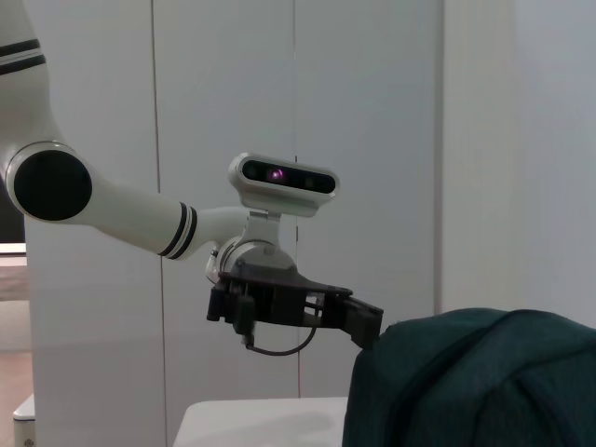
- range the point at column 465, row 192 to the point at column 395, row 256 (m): 0.29
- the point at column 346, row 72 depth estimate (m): 1.46
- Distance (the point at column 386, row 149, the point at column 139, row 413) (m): 0.99
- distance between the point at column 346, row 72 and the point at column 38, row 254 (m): 0.96
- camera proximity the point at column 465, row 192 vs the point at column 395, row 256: point at column 465, row 192
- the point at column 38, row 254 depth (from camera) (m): 1.53
